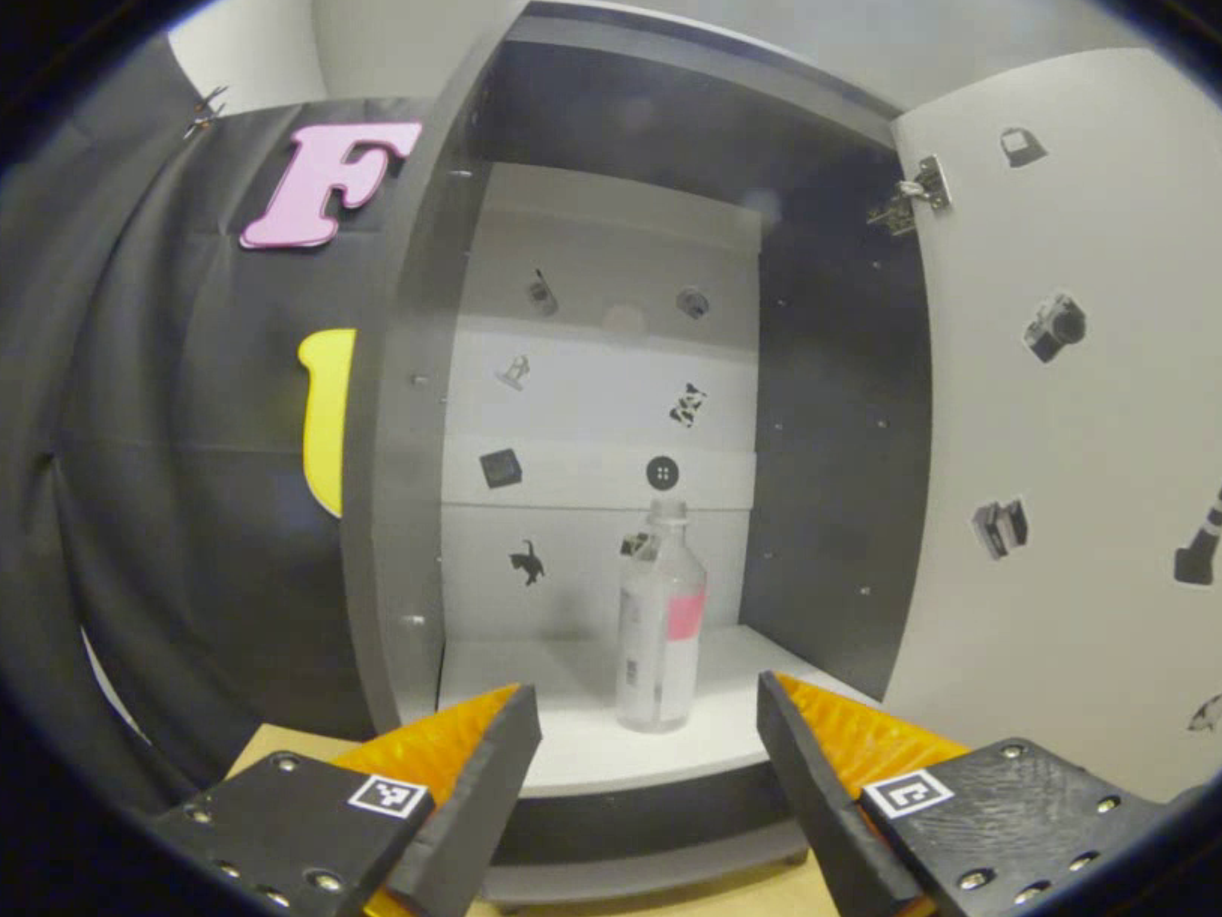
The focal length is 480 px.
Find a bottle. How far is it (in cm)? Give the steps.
Pixel: (659, 617)
Endpoints: (620, 611), (701, 618)
Size in the image = sqrt((701 - 620)^2 + (618 - 611)^2) = 81 px
Real size ≈ 5.8 cm
Depth = focal length * real size / size in the image = 480 * 5.8 / 81 = 34.4 cm
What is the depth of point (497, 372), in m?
0.48
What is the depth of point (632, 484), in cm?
52.8
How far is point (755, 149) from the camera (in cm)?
38.9
